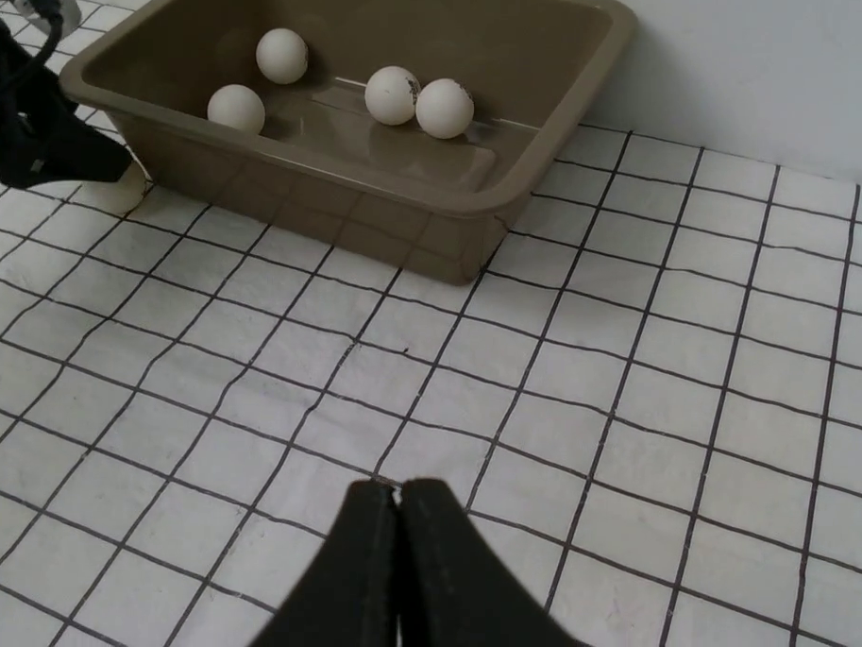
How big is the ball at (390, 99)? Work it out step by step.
Physical size ≈ 4.0 cm
Endpoints: (384, 124), (398, 67)
Size in the image = √((398 - 384)² + (124 - 67)²) = 59 px
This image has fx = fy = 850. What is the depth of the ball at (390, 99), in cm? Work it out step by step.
Depth = focal length · physical size / size in the image = 850 · 4.0 / 59 = 57.6 cm
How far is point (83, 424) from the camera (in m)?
0.466
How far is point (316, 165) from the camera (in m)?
0.464
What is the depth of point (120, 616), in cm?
39.0
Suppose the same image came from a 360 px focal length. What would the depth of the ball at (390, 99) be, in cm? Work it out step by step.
Depth = focal length · physical size / size in the image = 360 · 4.0 / 59 = 24.4 cm
